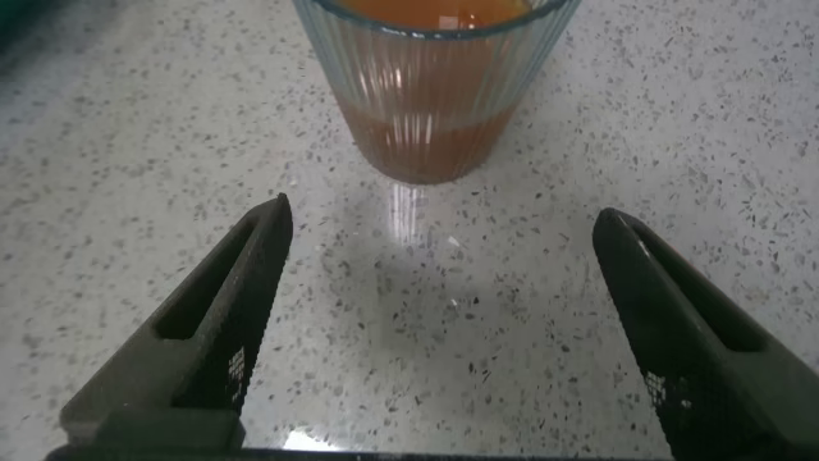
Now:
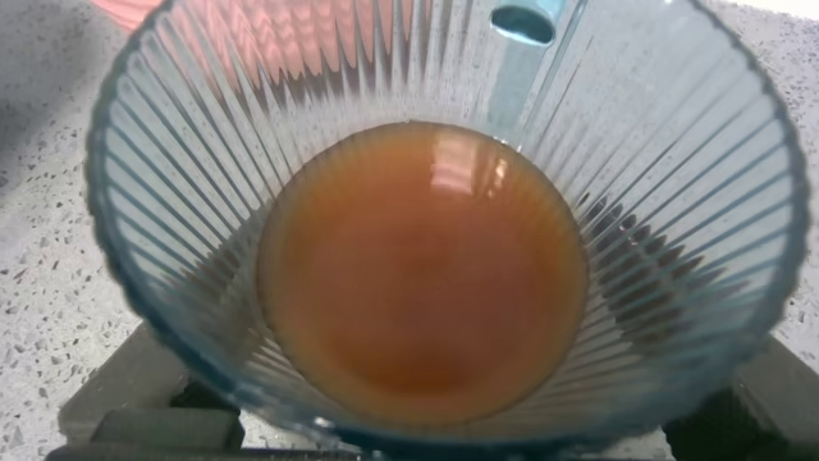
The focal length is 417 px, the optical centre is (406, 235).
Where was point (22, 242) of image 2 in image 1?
[141, 50]
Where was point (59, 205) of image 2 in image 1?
[160, 23]
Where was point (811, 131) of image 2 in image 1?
out of view
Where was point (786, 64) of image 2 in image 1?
out of view
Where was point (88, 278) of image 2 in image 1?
[192, 76]
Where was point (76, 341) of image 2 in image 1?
[192, 117]
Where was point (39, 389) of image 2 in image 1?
[175, 146]
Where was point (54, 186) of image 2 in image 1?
[153, 8]
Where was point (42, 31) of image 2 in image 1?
out of view
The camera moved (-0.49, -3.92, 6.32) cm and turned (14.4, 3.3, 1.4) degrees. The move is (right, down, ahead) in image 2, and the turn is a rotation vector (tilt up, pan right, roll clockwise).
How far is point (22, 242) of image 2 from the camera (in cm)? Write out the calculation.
In image 1: (141, 50)
Lens distortion: small
Without the rotation = (141, 50) rotated by (-14.4, -3.3, -1.4) degrees = (124, 167)
Shift in x = 124 - 22 = 102 px
Pixels from centre = 124 - 406 = -282 px
Depth = (focal length · move right - pixels from centre · move ahead) / shift = (417 · (-0.49) - (-282) · 6.32) / 102 = (-204.33 - (-1782.24)) / 102 = 1577.91 / 102 = 15.5 cm
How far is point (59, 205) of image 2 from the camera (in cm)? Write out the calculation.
In image 1: (160, 23)
Lens distortion: small
Without the rotation = (160, 23) rotated by (-14.4, -3.3, -1.4) degrees = (146, 143)
Shift in x = 146 - 59 = 87 px
Pixels from centre = 146 - 406 = -260 px
Depth = (focal length · move right - pixels from centre · move ahead) / shift = (417 · (-0.49) - (-260) · 6.32) / 87 = (-204.33 - (-1643.2)) / 87 = 1438.87 / 87 = 16.5 cm
